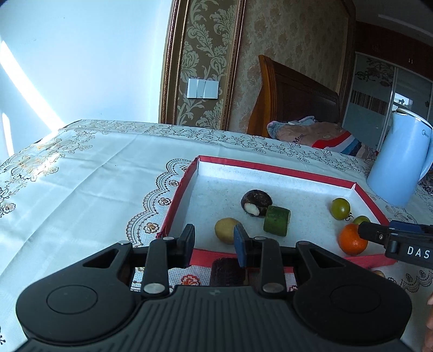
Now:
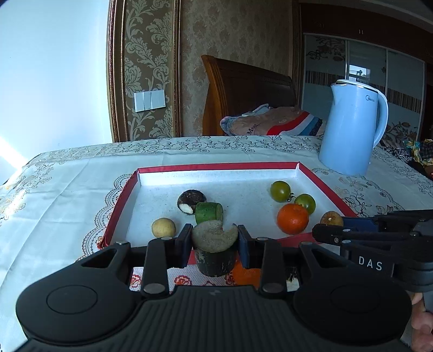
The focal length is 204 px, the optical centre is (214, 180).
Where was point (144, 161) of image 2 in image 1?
[198, 149]
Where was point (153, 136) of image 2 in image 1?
[200, 125]
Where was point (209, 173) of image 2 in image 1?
[272, 175]
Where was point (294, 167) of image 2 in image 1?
[350, 187]
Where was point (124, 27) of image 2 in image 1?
[188, 10]
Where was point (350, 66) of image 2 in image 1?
[395, 94]
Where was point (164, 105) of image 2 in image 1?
[216, 96]
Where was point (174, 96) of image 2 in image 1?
[227, 90]
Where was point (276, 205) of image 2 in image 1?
[335, 222]
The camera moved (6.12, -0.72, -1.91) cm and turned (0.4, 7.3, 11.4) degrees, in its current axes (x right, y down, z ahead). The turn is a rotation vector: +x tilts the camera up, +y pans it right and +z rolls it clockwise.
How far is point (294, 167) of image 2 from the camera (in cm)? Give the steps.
In image 1: (350, 187)
Lens distortion: too large to triangulate
Estimated depth ≈ 38.7 cm
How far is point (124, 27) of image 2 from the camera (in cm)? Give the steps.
In image 1: (188, 10)
Lens distortion: too large to triangulate
Estimated depth ≈ 61.4 cm
